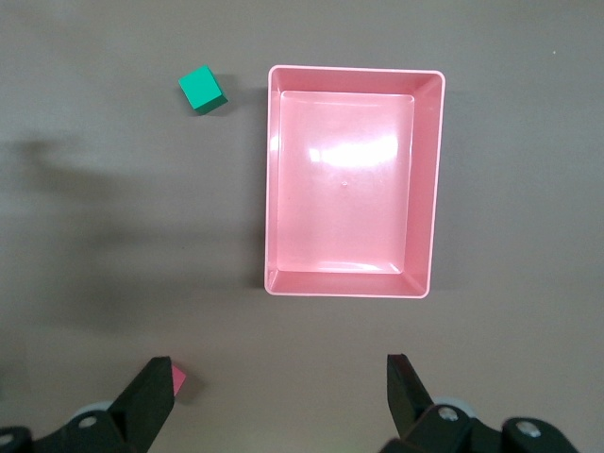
Q1. Camera-to-spot at pixel x=393, y=370 range? Round it.
A1. 5 inches.

Q2. Give the 3D distance separating the spot at pixel x=504, y=252 and the spot at pixel x=285, y=370. Round it.
A2. 17 inches.

Q3. Along the viewing direction, how far away is the spot at pixel x=355, y=404? Round it.
A3. 26 inches.

